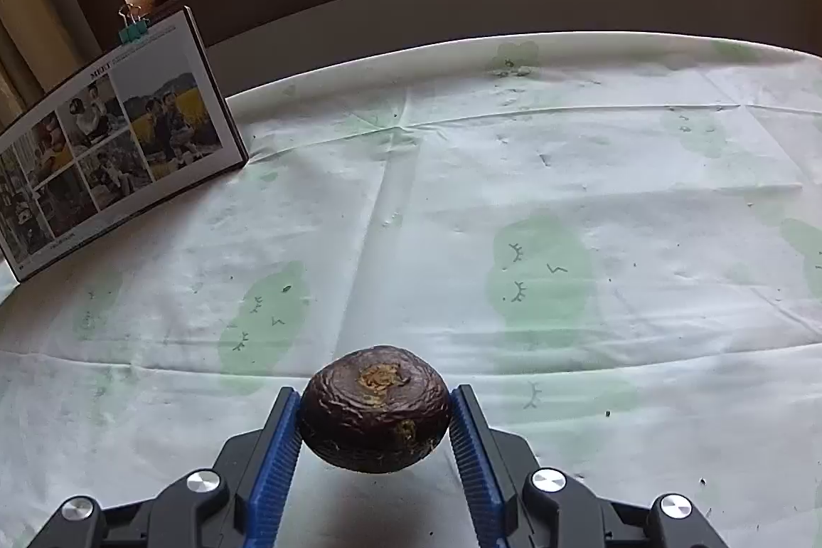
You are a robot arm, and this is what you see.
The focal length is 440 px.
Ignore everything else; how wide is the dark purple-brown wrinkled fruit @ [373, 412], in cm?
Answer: around 3.9 cm
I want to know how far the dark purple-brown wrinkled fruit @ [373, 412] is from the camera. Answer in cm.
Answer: around 10.2 cm
